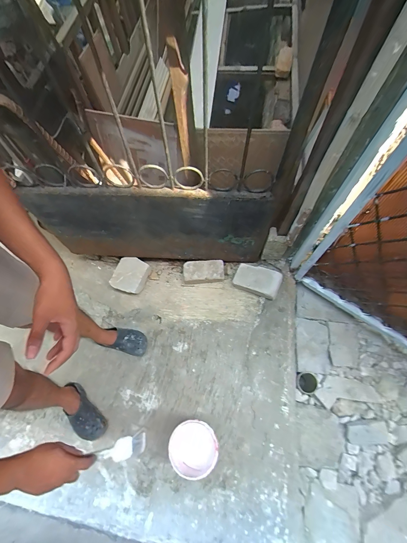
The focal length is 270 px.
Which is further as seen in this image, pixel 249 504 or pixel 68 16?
pixel 68 16

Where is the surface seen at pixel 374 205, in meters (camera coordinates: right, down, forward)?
(0.473, -0.183, 0.737)

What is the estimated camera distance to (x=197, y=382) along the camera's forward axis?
112.1 centimetres

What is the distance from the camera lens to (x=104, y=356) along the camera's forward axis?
1218 mm

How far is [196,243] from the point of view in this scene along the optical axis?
1127mm

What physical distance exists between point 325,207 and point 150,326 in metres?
0.879

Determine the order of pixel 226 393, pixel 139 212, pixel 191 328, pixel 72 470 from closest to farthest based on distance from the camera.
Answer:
pixel 72 470
pixel 139 212
pixel 226 393
pixel 191 328

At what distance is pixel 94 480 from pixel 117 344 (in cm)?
49.1

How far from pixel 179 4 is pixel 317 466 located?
4.720 feet

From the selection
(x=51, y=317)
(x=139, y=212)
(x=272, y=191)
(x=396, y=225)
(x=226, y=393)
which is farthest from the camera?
(x=226, y=393)

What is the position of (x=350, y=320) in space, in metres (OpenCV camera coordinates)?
(0.676, 0.223, 1.227)

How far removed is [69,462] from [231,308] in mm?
842

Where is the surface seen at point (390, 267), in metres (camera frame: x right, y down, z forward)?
(0.610, -0.012, 0.871)

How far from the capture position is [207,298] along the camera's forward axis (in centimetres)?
126.2

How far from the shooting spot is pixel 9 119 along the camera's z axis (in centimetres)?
70.4

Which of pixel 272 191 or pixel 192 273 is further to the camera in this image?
pixel 192 273

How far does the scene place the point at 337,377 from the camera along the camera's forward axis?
1149 millimetres

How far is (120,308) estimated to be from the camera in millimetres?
1278

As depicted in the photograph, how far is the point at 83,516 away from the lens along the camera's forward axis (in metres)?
0.932

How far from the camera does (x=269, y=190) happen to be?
2.825 ft

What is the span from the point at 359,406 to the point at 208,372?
640mm

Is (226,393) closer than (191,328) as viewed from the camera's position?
Yes

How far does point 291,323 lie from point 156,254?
68.4 centimetres
